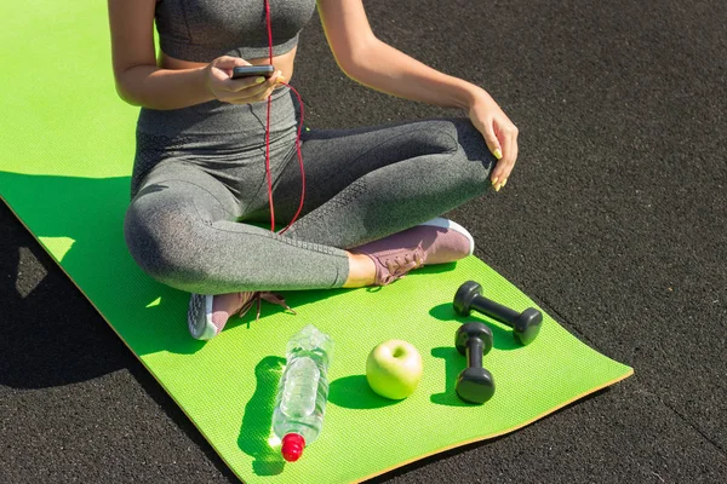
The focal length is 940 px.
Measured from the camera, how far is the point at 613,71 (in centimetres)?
402

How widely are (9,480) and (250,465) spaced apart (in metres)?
0.56

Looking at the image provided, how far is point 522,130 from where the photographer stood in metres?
3.66

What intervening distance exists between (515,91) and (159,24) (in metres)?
1.79

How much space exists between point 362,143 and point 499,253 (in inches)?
24.2

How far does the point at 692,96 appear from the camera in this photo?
3.92 m

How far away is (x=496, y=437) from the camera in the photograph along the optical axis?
94.5 inches

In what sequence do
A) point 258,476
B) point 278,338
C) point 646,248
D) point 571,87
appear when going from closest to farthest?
point 258,476
point 278,338
point 646,248
point 571,87

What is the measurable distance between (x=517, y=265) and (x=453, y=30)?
1.56 m

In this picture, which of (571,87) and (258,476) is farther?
(571,87)

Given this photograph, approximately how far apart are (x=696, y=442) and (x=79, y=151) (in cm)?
219

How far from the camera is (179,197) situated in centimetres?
240

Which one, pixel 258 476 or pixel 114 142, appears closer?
pixel 258 476

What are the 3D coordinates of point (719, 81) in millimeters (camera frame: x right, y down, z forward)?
(1528, -690, 4031)

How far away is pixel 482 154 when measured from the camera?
267 centimetres

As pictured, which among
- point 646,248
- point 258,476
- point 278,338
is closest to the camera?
point 258,476

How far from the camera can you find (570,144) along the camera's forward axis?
360 cm

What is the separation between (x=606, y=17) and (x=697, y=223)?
58.3 inches

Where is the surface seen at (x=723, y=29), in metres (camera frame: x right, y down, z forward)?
(1.67, -0.99, 4.36)

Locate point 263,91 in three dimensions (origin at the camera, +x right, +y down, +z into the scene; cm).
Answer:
(-24, -36, 226)

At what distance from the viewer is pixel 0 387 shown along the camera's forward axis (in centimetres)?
241

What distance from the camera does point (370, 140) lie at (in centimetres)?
280
